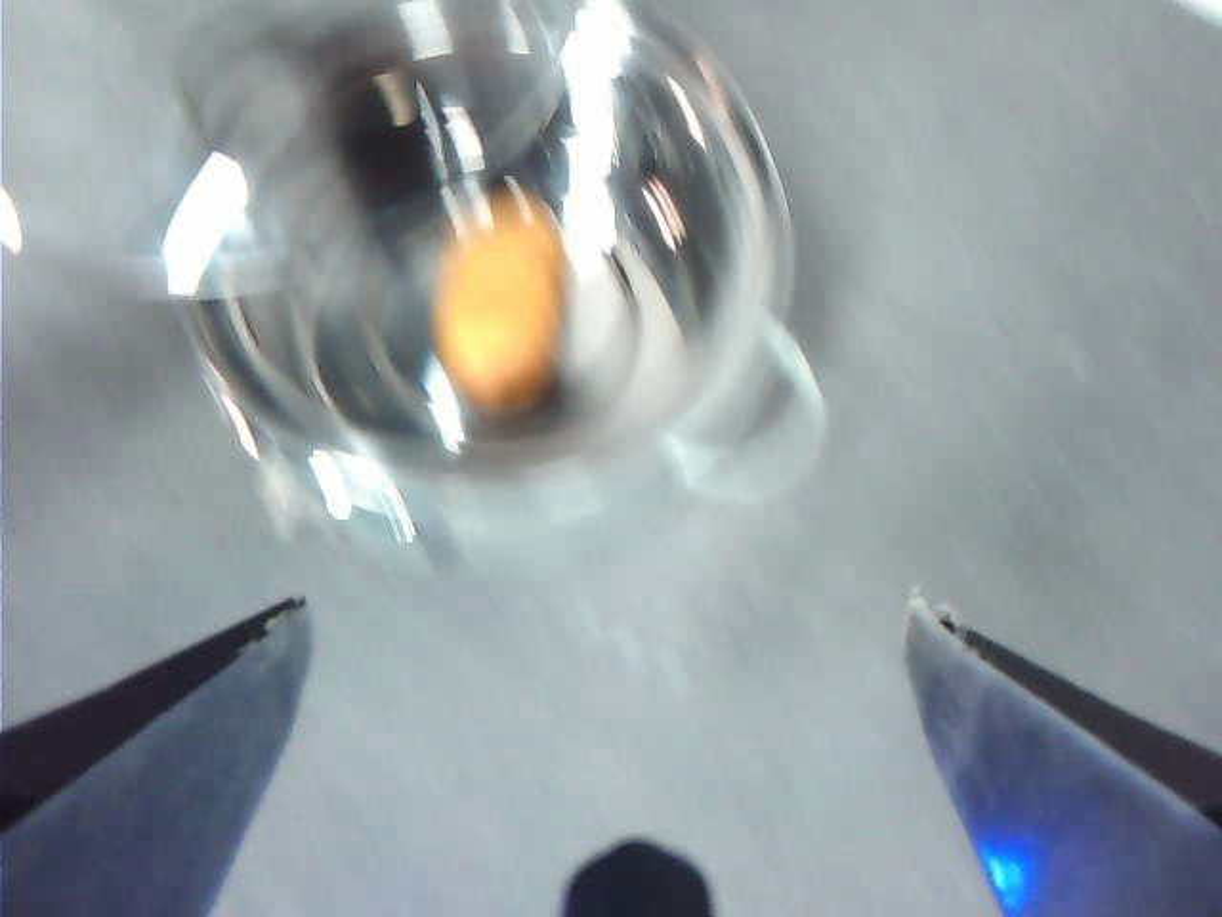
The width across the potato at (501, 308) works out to 2 in.
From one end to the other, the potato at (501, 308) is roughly 4 in.
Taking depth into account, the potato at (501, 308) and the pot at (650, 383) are 4 in apart.
